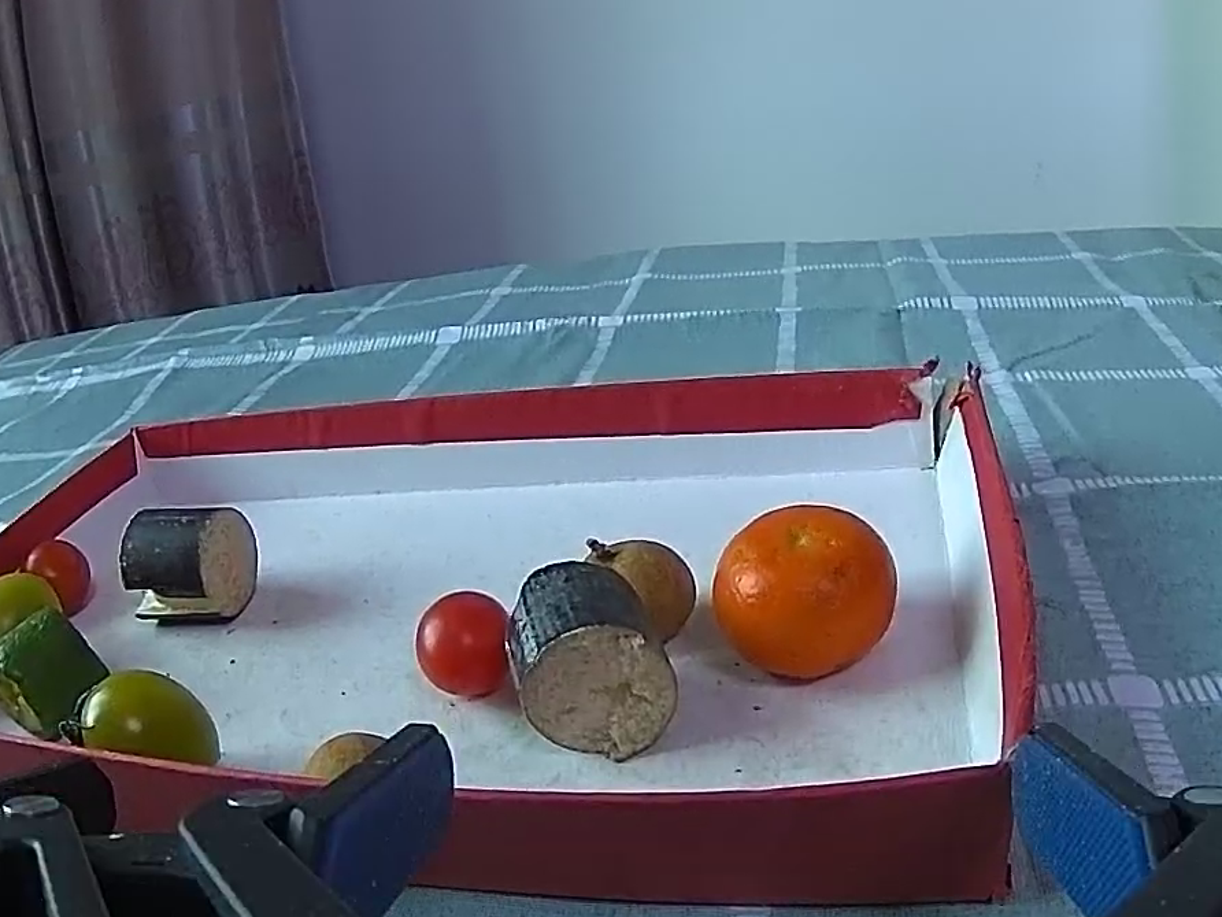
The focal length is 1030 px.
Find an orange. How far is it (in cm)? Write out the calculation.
Position in the image: (802, 598)
Edges: (711, 592), (896, 592)
Size in pixels = 896 - 711 = 185 px
True size ~ 4.4 cm
Distance from the camera = focal length * true size / size in pixels = 1030 * 4.4 / 185 = 24.5 cm
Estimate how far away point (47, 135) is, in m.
0.910
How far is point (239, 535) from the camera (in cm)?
28.9
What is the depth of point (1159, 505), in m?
0.305
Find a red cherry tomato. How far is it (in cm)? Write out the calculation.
Position in the image: (467, 629)
Edges: (461, 591), (461, 697)
Size in pixels = 697 - 591 = 106 px
True size ~ 2.6 cm
Distance from the camera = focal length * true size / size in pixels = 1030 * 2.6 / 106 = 25.3 cm
